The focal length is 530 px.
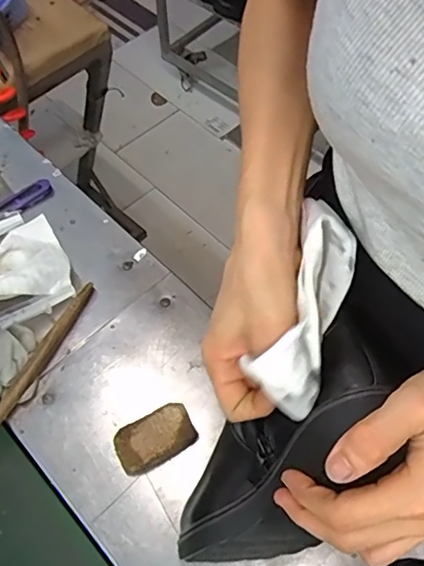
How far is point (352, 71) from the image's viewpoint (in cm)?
21.3

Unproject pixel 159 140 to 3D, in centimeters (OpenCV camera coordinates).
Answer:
(-18.8, -50.6, 184.0)

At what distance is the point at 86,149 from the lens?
132.4 cm

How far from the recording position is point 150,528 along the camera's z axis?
0.467 m

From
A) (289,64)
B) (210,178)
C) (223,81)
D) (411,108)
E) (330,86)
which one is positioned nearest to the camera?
(411,108)

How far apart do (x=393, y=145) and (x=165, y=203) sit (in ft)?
4.889

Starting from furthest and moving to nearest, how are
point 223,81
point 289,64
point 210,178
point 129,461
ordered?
point 223,81
point 210,178
point 129,461
point 289,64

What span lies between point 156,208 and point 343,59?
57.94 inches

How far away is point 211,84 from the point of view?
6.418 ft

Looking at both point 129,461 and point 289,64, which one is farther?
point 129,461

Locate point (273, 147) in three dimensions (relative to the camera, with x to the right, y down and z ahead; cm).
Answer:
(4.0, -8.9, 34.0)

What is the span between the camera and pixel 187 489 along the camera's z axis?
1.593 ft

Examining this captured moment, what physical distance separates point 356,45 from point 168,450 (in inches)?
15.21

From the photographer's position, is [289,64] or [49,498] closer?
[289,64]

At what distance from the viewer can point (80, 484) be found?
48.0 cm

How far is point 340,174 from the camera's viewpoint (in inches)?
12.86

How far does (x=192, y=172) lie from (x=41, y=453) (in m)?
1.365

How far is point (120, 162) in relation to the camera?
1782 mm

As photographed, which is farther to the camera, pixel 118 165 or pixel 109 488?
pixel 118 165

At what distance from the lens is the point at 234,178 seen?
5.644ft

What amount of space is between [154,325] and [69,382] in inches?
4.14

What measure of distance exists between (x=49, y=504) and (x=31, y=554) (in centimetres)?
4.3

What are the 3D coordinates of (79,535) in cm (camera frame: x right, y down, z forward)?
(-12.1, 22.8, 47.8)
